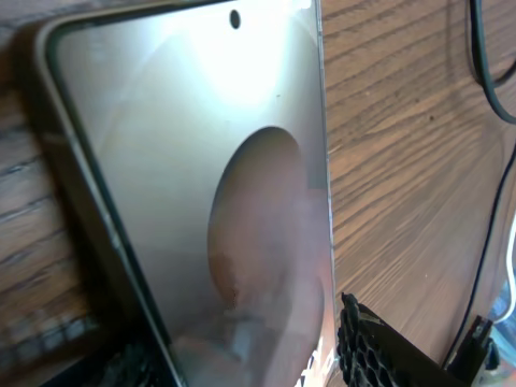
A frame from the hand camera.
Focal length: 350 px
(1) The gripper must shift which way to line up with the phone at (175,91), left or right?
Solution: left
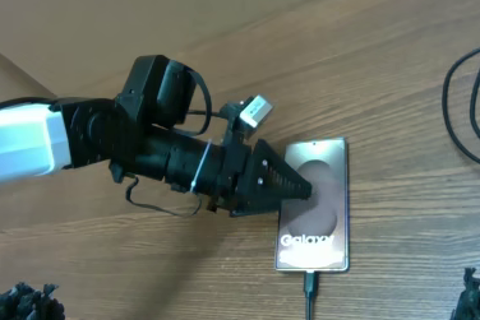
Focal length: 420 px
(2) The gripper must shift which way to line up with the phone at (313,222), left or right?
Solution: right
